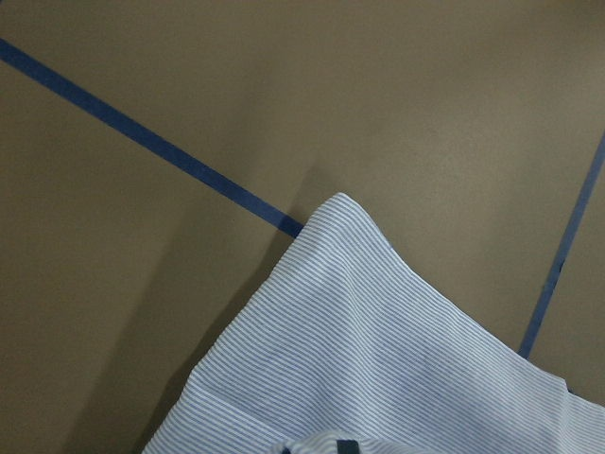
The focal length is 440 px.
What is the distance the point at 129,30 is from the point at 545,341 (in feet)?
1.130

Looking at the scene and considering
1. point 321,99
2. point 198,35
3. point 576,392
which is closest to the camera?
point 198,35

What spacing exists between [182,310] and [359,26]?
0.708ft

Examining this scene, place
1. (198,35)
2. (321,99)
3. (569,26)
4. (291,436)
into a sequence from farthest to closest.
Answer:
(569,26), (321,99), (198,35), (291,436)

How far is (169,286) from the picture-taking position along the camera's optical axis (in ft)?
0.813

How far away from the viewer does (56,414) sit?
223mm

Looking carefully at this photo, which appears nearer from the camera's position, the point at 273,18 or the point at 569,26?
the point at 273,18

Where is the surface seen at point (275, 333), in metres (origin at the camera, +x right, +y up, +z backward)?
(-0.015, -0.055, -0.235)

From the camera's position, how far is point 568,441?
305 millimetres

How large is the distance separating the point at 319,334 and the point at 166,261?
9.5 centimetres

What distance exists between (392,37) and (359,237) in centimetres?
14.7

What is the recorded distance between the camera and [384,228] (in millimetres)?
290

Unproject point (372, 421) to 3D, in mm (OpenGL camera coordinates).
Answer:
(39, -108, -247)

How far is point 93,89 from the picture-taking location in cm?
24.2

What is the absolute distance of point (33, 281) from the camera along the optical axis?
0.227 m

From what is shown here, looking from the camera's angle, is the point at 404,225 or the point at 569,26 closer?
the point at 404,225

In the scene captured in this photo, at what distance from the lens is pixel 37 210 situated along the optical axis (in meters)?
0.228

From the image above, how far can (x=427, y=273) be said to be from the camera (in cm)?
29.5

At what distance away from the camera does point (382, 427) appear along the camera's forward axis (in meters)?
0.251

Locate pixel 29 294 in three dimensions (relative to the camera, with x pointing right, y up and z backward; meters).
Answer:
(-0.141, -0.034, -0.226)

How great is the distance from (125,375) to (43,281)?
6.5 centimetres

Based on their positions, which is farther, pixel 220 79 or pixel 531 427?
pixel 531 427

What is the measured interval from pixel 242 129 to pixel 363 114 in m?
0.082
